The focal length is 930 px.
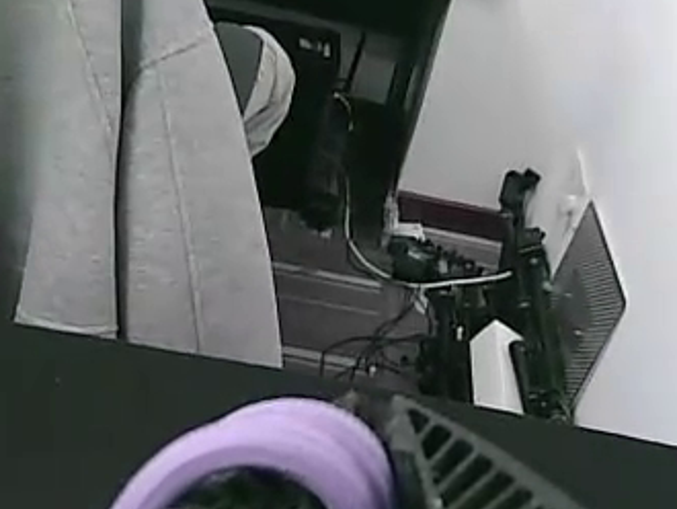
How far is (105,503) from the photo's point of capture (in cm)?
48.7

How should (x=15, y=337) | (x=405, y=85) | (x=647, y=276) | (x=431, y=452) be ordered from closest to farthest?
(x=431, y=452) → (x=15, y=337) → (x=647, y=276) → (x=405, y=85)

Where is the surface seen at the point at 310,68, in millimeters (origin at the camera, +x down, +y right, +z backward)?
(-362, -53, -1818)

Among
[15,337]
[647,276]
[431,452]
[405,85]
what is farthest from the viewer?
[405,85]

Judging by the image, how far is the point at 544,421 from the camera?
0.580 m

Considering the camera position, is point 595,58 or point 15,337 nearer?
point 15,337

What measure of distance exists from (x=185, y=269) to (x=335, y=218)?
1.298 m

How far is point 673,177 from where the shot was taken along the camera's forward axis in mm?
1201

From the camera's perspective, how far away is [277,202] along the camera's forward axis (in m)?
1.975

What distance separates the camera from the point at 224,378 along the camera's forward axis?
56.5cm

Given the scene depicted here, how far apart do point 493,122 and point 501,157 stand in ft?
0.270

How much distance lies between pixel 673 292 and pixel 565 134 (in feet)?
2.265

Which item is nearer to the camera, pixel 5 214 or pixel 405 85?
pixel 5 214

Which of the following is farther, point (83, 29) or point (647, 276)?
point (647, 276)

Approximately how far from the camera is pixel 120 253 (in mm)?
704

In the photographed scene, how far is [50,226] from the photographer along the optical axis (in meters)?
0.678

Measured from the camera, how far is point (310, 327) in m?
1.770

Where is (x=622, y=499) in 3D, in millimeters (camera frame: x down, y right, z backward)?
(145, 167, -535)

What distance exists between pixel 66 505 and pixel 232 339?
0.285m

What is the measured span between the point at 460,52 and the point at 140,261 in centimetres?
125.5

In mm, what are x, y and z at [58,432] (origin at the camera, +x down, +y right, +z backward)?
(95, -149, -518)

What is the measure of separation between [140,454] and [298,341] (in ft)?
4.018

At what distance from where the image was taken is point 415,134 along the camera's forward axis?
6.412 feet
